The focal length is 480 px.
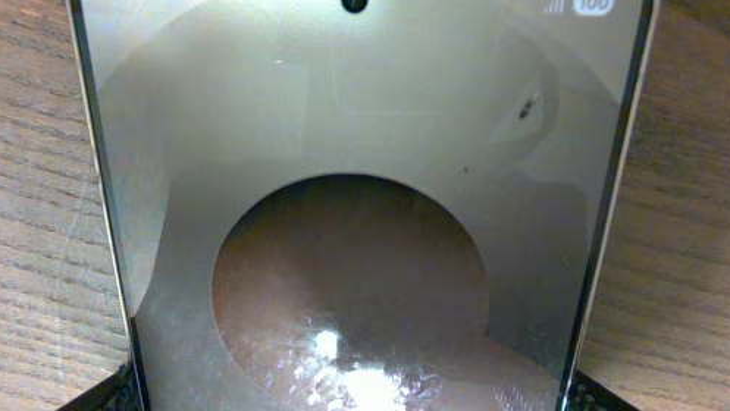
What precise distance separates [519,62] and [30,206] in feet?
0.28

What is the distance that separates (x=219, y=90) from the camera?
7.0 centimetres

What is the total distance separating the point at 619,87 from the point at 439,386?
0.188 ft

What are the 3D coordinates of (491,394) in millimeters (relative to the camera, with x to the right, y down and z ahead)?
(23, 35, 86)

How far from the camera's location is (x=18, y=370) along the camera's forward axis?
96 mm

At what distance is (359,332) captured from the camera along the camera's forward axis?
0.08 metres

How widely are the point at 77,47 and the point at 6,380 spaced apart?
0.243 ft

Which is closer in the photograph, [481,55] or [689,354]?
[481,55]

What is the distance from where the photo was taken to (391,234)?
0.253 ft

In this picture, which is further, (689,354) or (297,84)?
(689,354)

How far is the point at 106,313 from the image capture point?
91mm

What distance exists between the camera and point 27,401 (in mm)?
98

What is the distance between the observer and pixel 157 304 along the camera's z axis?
0.08m

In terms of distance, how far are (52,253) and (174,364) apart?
1.23 inches

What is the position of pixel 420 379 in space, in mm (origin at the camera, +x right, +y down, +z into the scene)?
(10, 32, 85)

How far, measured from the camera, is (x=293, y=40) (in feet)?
0.22

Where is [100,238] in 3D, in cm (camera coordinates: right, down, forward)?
(-4.9, 0.6, 8.6)

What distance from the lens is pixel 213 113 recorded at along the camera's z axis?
72 millimetres
